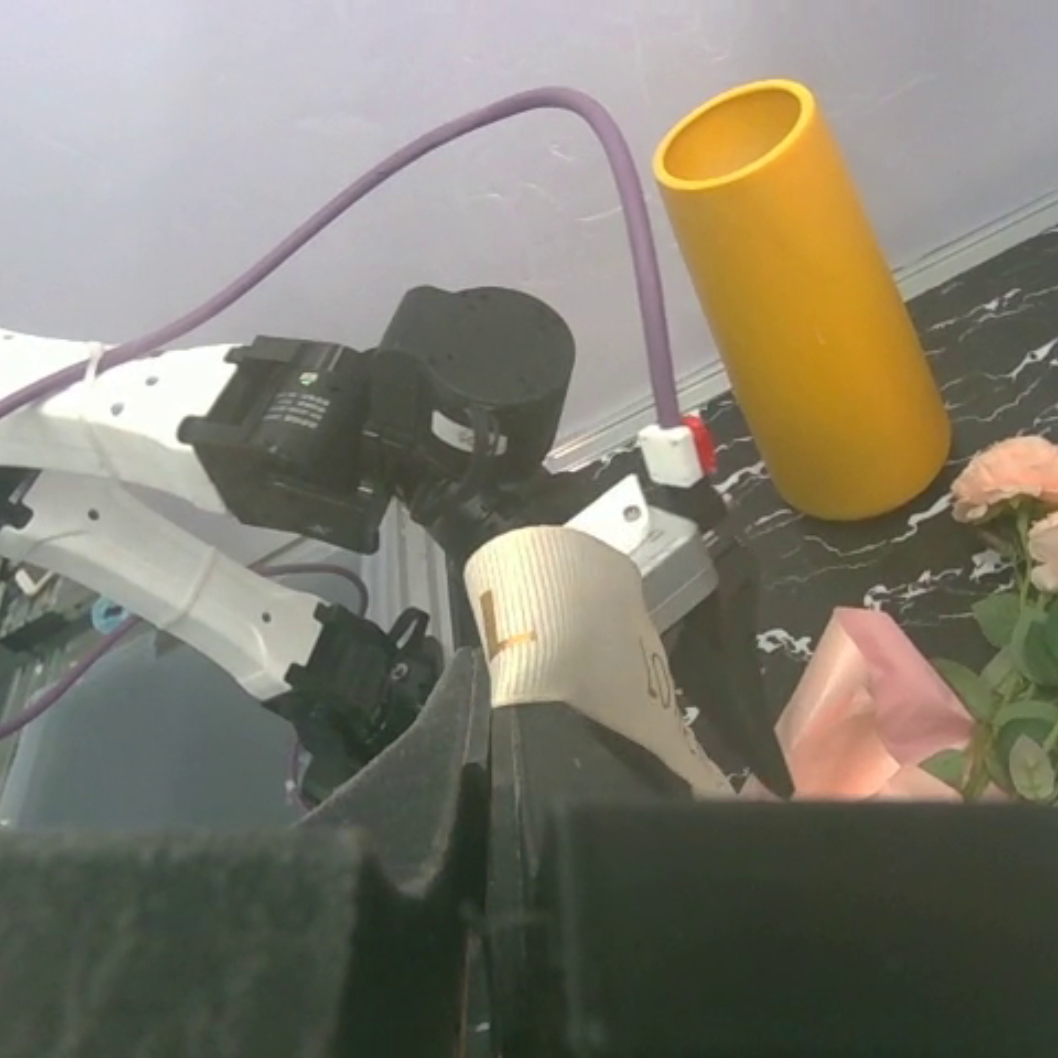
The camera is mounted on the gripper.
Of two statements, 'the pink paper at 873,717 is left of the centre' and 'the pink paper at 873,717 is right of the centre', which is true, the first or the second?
The second.
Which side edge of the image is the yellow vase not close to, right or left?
Left.
